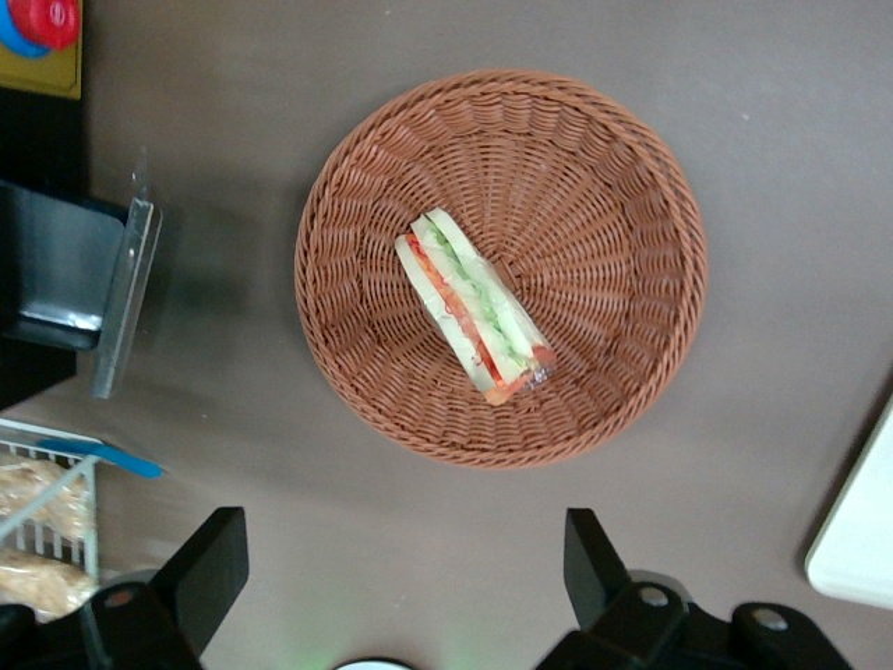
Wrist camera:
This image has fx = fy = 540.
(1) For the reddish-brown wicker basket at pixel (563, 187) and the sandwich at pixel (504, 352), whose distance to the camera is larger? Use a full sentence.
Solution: Between the reddish-brown wicker basket at pixel (563, 187) and the sandwich at pixel (504, 352), the object deeper in the scene is the reddish-brown wicker basket.
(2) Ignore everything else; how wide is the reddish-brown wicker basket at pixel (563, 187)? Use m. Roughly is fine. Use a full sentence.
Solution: The physical width of the reddish-brown wicker basket at pixel (563, 187) comes out to 0.29 m.
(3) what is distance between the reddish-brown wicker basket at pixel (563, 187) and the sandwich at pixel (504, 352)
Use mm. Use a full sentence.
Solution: Measured point to point, the reddish-brown wicker basket at pixel (563, 187) and the sandwich at pixel (504, 352) are 145 mm apart.
